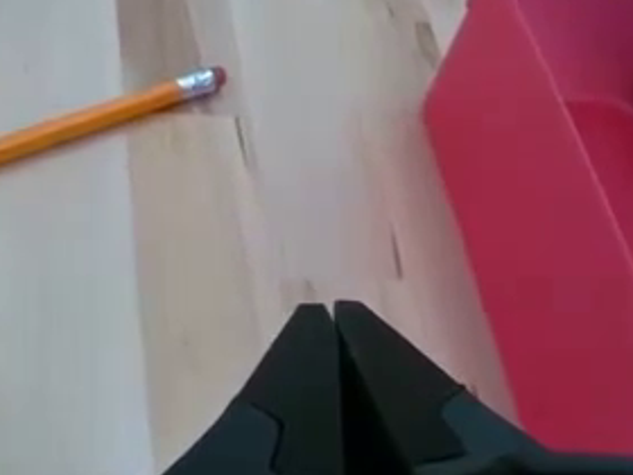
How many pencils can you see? Just one.
what's the real distance the surface at (423, 349) to the bare table at (25, 349)
(in cm) 11.8
Depth reading at the surface at (213, 26) (cm)? 26.9
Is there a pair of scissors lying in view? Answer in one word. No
The surface at (423, 349) vs the surface at (600, 313), which is nearer the lens? surface at (600, 313)
Distance of the bare table at (25, 349) from the lens (cm)? 18.8
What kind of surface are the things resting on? They are resting on a light-coloured wooden surface with visible grain.
